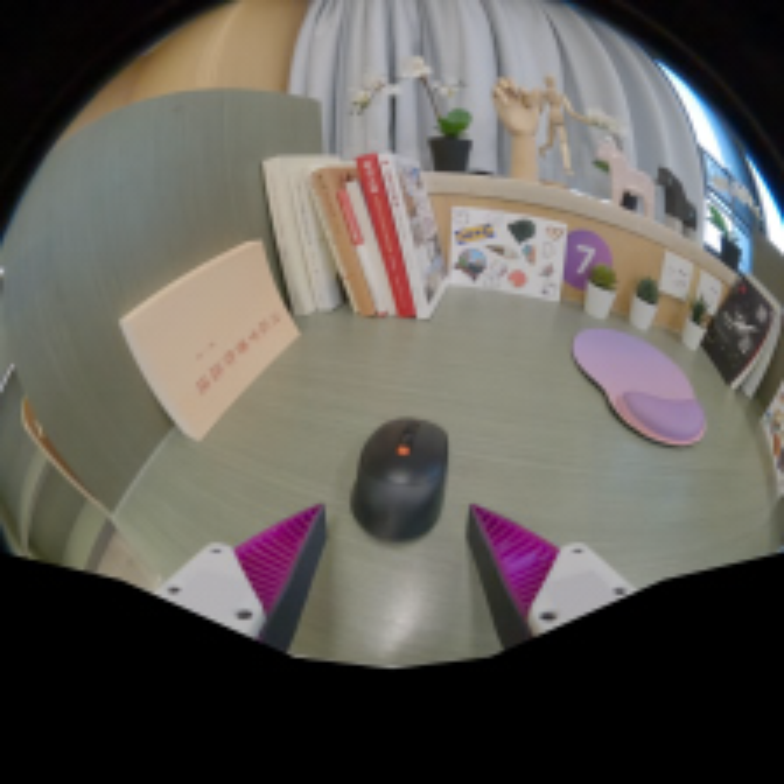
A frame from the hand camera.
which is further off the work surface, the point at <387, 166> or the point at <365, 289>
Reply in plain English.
Of the point at <387, 166> and the point at <365, 289>, the point at <387, 166> is higher.
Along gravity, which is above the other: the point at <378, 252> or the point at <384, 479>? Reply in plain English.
Of the point at <378, 252> and the point at <384, 479>, the point at <378, 252> is higher.
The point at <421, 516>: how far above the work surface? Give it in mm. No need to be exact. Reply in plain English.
Relative to the work surface, the height of the point at <421, 516> is 20 mm.
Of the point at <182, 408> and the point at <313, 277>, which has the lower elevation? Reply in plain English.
Of the point at <182, 408> and the point at <313, 277>, the point at <182, 408> is lower.
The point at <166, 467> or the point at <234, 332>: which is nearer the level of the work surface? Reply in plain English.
Of the point at <166, 467> and the point at <234, 332>, the point at <166, 467> is lower.
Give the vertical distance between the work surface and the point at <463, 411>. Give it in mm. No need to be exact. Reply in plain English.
The point at <463, 411> is 0 mm above the work surface.
